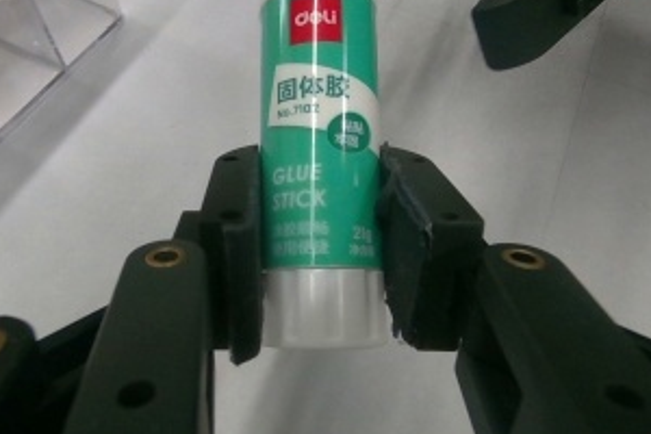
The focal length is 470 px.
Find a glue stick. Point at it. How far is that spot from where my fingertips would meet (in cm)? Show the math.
Where the fingertips would meet: at (307, 211), depth ≈ 10.8 cm
Glue stick: at (320, 81), depth ≈ 8.3 cm
Forward = object depth - fingertip depth = 8.3 - 10.8 = -2.5 cm
Right of the fingertips ≈ 0.1 cm
Down from the fingertips ≈ -2.2 cm
Straight-line distance = sqrt(forward^2 + right^2 + down^2) = sqrt((-2.5)^2 + 0.1^2 + (-2.2)^2) = 3.3 cm
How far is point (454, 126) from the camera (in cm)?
19.4
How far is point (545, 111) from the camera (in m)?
0.200
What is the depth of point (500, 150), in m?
0.189
